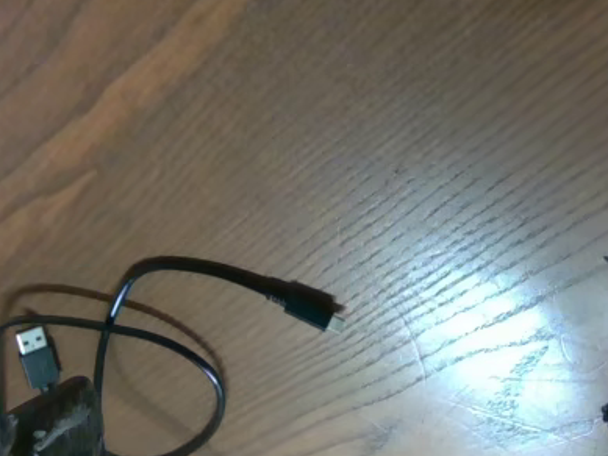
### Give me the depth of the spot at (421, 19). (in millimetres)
It's roughly 179mm from the lens.

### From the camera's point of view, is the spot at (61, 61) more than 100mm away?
yep

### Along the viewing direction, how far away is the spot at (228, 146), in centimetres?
Around 21cm.

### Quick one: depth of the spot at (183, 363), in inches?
10in from the camera.

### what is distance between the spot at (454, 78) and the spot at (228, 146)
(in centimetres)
About 9cm, straight-line.

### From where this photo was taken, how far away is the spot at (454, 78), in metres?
The camera is 0.18m from the spot at (454, 78).

